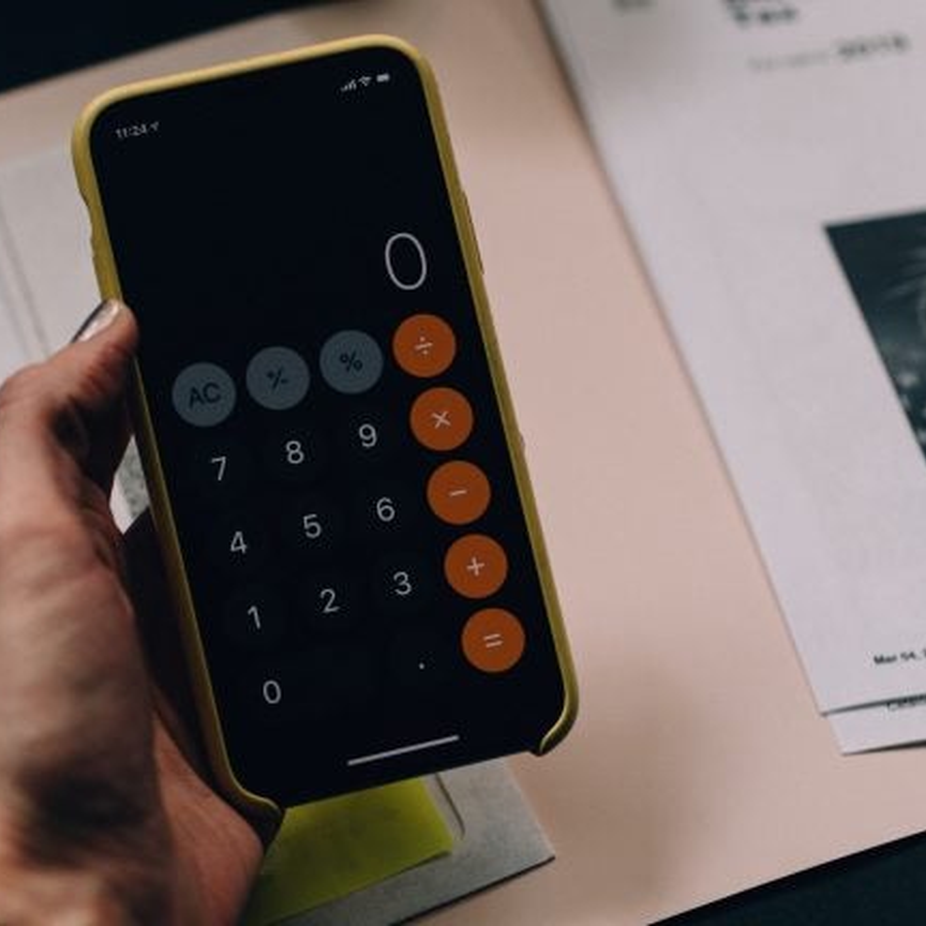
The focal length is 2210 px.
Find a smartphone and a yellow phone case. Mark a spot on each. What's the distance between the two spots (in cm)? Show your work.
Smartphone: pixel (326, 423), depth ≈ 43.2 cm
Yellow phone case: pixel (148, 434), depth ≈ 42.6 cm
Offset across the image ≈ 3.5 cm
Depth offset = 43.2 - 42.6 = 0.6 cm
Straight-line distance = sqrt(offset across the image^2 + depth offset^2) = sqrt(3.5^2 + 0.6^2) = 3.6 cm
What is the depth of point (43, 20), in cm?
58.4
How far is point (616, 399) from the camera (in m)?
0.496
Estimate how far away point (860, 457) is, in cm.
48.6
